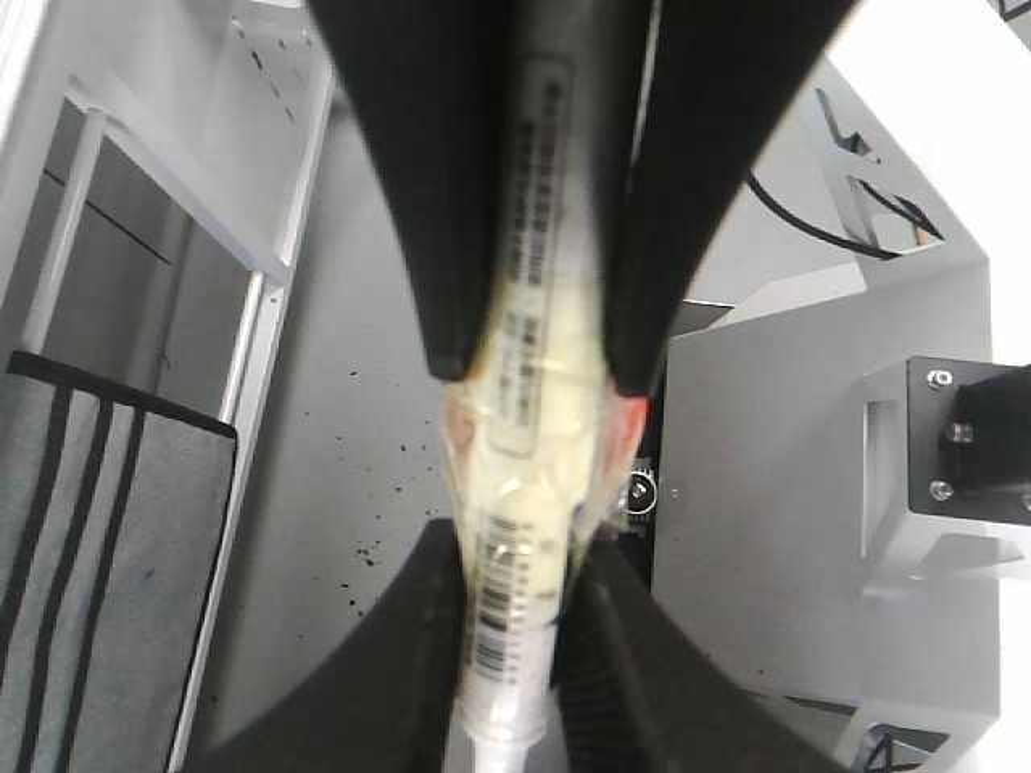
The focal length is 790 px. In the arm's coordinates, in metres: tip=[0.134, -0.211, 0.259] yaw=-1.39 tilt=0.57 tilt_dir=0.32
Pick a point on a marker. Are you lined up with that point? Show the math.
Marker: at (524, 467)
Spot straight below the gripper: (513, 580)
Offset right in the picture ≈ 0.003 m
Offset up in the picture ≈ 0.015 m
Picture right, in the arm's axes = (cos(yaw), sin(yaw)) = (cos(-1.39), sin(-1.39)) = (0.180, -0.984)
Picture up, in the arm's axes = (-sin(yaw), cos(yaw)) = (0.984, 0.180)
Move = offset right × picture right + offset up × picture up = 0.003 × (0.180, -0.984) + 0.015 × (0.984, 0.180) = (0.015, 0.000) m
Target = tip + move = (0.134, -0.211) + (0.015, 0.000) = (0.149, -0.211) m
Distance to move = √(0.015² + 0.000²) = 0.015 m
Lined up (within 0.02 m)? 0.015 < 0.02, so yes
